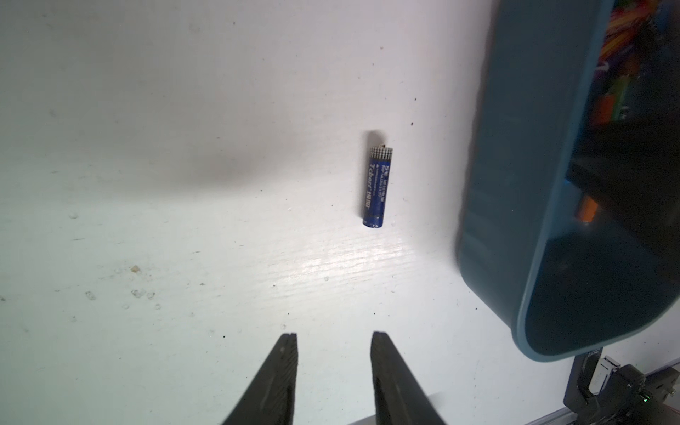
[request] The dark blue battery near x=376, y=187 sideways from the fingers: how far (inches)?
[reply] About 0.9 in right.
[request] How much more must the gripper move forward for its fingers to be level with the dark blue battery near x=376, y=187 (inches)?
[reply] About 2.8 in along the axis.
[request] Find the gripper-frame vertical offset from the pointing axis to the dark blue battery near x=376, y=187. I need it in inches.
[reply] Target offset 1.4 in up.
